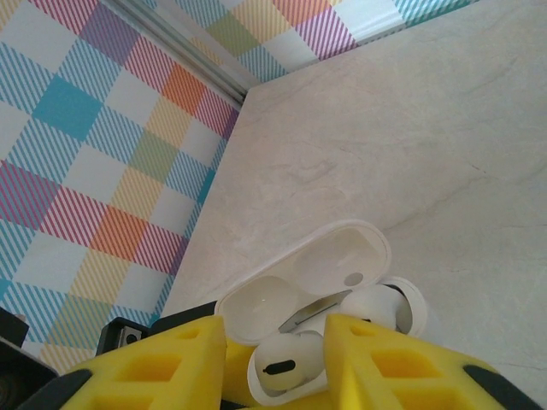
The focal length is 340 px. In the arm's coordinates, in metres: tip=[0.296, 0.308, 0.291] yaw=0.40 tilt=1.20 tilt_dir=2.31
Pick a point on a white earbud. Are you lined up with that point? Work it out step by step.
White earbud: pixel (287, 358)
Spot straight below the gripper: (286, 336)
Gap right in the picture ~ 0.000 m
Gap up in the picture ~ -0.006 m
Picture right, in the arm's axes = (cos(yaw), sin(yaw)) = (cos(0.40), sin(0.40)) = (0.921, 0.389)
Picture up, in the arm's axes = (-sin(yaw), cos(yaw)) = (-0.389, 0.921)
Move = gap right * picture right + gap up * picture up = 0.000 * (0.921, 0.389) + (-0.006) * (-0.389, 0.921) = (0.002, -0.006) m
New position = tip + move = (0.296, 0.308) + (0.002, -0.006) = (0.298, 0.302) m
Distance to move = sqrt(0.002**2 + (-0.006)**2) = 0.006 m
Lined up (within 0.02 m)? 0.006 < 0.02, so yes
